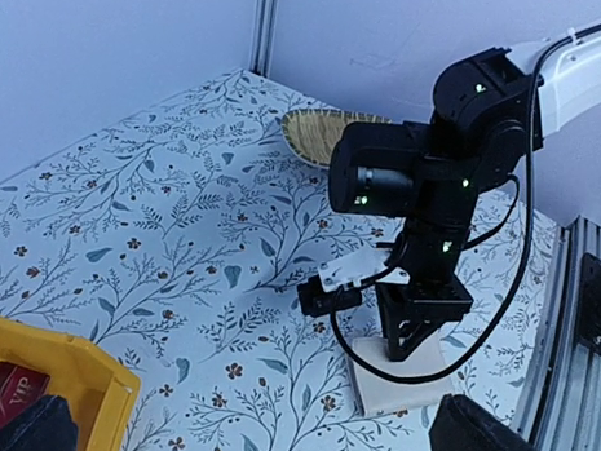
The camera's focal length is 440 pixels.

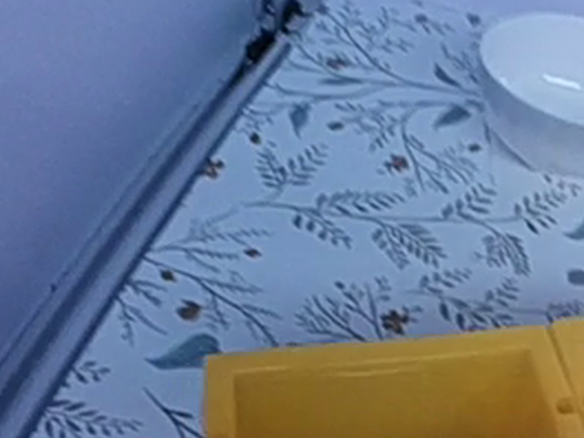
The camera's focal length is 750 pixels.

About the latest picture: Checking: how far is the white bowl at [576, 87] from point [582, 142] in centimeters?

around 8.1 centimetres

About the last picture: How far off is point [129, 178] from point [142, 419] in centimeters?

around 19.5 centimetres

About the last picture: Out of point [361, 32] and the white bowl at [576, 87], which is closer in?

the white bowl at [576, 87]

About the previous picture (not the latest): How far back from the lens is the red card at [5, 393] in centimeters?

around 31.3 centimetres

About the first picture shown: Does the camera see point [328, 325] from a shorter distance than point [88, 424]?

no

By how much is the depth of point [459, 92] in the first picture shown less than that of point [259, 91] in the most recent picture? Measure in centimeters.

17.8 centimetres

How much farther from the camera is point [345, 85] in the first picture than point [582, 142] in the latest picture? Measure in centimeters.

49.1 centimetres

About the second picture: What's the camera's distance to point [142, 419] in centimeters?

around 31.3 centimetres

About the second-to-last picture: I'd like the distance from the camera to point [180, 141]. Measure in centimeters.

around 66.1 centimetres

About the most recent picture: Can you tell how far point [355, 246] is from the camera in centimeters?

around 38.7 centimetres

